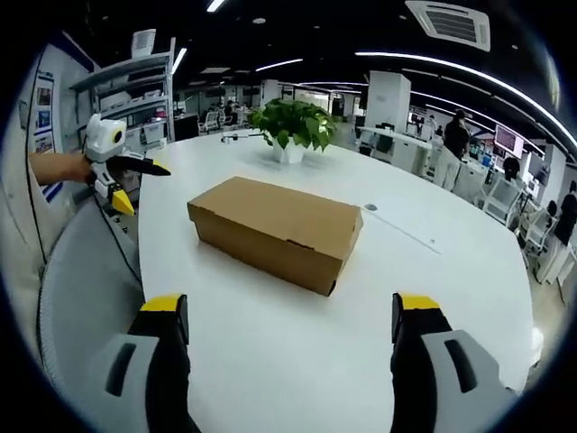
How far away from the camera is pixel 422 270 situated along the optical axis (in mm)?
316

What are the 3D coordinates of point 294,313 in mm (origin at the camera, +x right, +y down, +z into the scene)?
(7, 148, 254)

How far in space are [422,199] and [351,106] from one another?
593.6cm

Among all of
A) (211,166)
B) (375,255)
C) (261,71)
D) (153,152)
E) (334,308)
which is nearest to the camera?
(334,308)

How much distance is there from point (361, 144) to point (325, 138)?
153.95 inches

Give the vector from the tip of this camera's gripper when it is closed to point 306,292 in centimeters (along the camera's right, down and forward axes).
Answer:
(1.7, 7.3, 16.0)

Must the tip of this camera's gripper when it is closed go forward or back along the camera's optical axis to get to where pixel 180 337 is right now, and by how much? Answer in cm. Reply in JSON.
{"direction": "back", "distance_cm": 6.2}

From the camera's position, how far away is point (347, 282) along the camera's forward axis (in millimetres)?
303

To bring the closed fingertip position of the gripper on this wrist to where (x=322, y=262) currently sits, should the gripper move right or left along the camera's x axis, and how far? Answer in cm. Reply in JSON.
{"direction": "right", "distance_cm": 3.2}

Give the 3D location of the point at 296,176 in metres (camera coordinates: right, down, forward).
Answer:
(0.025, -0.138, 0.701)

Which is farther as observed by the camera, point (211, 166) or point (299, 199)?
point (211, 166)

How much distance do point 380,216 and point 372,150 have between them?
410.4 cm

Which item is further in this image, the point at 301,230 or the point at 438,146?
the point at 438,146

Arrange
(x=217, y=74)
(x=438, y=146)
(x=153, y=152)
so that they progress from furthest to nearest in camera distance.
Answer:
(x=217, y=74) → (x=438, y=146) → (x=153, y=152)

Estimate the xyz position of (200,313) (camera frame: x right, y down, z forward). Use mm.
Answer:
(-136, 153, 238)

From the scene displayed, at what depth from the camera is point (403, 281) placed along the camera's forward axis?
0.976 feet

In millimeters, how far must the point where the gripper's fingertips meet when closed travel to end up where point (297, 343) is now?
147

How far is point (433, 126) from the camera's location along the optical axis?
144.70 inches

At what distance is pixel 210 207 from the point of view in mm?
316

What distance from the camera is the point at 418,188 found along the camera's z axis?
2.274 feet

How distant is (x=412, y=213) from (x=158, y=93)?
12.521 feet

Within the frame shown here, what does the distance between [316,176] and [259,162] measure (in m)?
0.28

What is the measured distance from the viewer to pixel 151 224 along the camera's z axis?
0.41 metres

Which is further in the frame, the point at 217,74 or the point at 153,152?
the point at 217,74

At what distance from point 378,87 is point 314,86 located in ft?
7.20

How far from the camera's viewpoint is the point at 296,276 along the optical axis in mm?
287

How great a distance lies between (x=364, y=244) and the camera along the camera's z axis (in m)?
0.39
